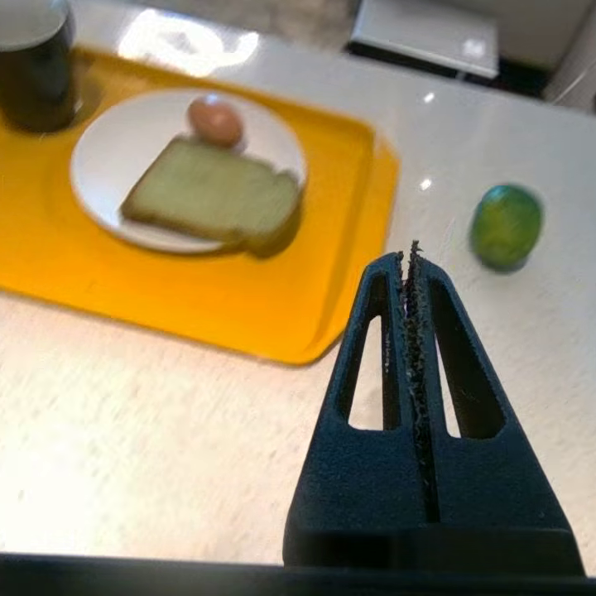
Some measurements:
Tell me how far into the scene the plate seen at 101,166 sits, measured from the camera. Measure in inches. 18.4 inches
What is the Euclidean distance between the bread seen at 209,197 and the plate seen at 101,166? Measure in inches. 4.2 inches
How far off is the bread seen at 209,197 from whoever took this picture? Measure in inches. 17.6 inches
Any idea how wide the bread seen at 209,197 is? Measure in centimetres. 13.9 centimetres
